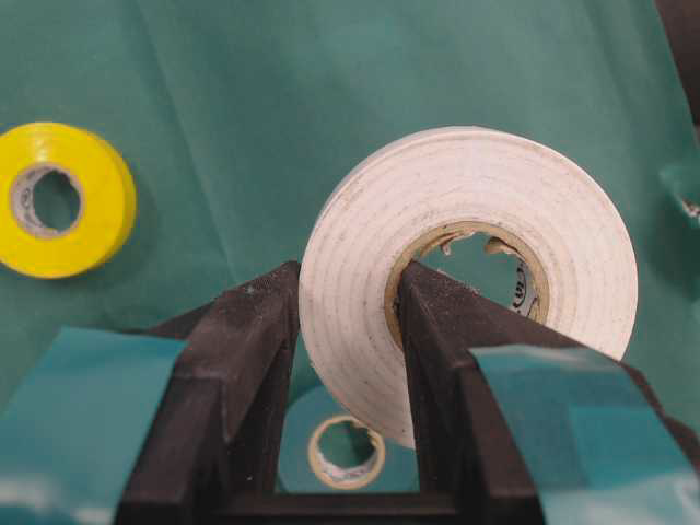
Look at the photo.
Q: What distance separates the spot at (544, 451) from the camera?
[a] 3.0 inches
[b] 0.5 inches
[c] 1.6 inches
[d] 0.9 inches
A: a
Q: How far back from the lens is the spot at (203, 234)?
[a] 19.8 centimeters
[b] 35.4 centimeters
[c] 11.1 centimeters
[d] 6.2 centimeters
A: b
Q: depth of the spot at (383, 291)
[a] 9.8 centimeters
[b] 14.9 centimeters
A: b
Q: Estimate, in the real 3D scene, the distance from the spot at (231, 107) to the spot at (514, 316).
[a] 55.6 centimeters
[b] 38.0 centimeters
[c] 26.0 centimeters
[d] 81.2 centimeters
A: c
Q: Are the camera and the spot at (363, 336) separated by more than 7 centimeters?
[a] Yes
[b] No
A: a
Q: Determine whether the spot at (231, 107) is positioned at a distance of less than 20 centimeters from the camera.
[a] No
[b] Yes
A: a
